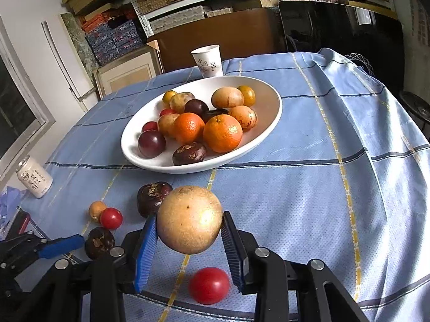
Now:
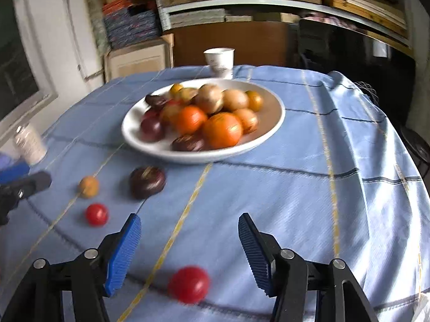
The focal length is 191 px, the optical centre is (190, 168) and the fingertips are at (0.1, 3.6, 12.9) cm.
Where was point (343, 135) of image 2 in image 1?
[345, 114]
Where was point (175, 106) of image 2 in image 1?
[170, 115]
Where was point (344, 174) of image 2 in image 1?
[352, 157]
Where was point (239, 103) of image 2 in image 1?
[234, 100]
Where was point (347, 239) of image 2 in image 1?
[365, 225]
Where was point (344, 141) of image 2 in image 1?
[347, 120]
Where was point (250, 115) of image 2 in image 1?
[247, 110]
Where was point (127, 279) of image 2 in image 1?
[151, 297]
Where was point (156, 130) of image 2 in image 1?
[156, 143]
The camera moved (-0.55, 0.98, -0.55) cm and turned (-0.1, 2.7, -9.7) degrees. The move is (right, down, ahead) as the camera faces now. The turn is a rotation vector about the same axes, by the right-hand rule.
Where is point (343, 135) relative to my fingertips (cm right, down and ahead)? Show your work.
In image 1: (345, 114)
Lens distortion: too large to triangulate
Depth ≈ 21.8 cm
Right of the camera ≈ 23.3 cm
Down from the camera ≈ -5.0 cm
From the fingertips = (right, down, depth) - fingertips = (23.3, -5.0, 21.8) - (0.1, 3.6, 12.9) = (23.2, -8.6, 8.9) cm
Between the fingers? no
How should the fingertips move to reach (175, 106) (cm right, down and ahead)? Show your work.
In image 1: (170, 115)
Lens distortion: small
Without the rotation = (170, 115) rotated by (0.1, -2.7, 9.7) degrees = (170, 111)
Shift in x = 170 - 175 = -5 px, too small to triangulate
Depth ≈ 27.6 cm
Right of the camera ≈ -2.4 cm
Down from the camera ≈ -9.4 cm
From the fingertips = (right, down, depth) - fingertips = (-2.4, -9.4, 27.6) - (0.1, 3.6, 12.9) = (-2.5, -13.0, 14.7) cm
Between the fingers? no
